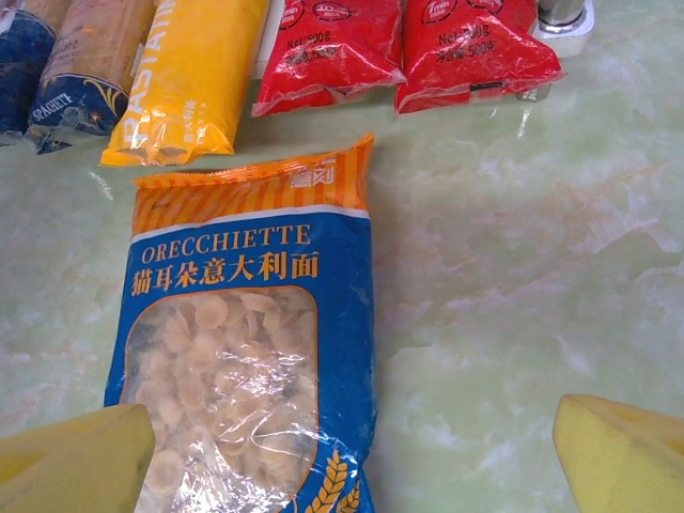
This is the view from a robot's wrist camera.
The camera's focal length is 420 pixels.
How far must the jaws travel forward to reach the level of the bag at (243, 350) in inches?
roughly 4.7 in

The bag at (243, 350) is on the left or the right of the end effector?
left

Estimate how far the red pack at (338, 48) sits to the left or right of the gripper tips. Give it in inches.
left by 0.2 in

Would moving the gripper 3 in in its pointing direction leave it still before the red pack at (338, 48)? Write 1 for yes and 0 for no.
1

How far should the fingers shift up or down, in the wrist frame, to be in line with the red pack at (338, 48) in inches?
up by 3.2 in

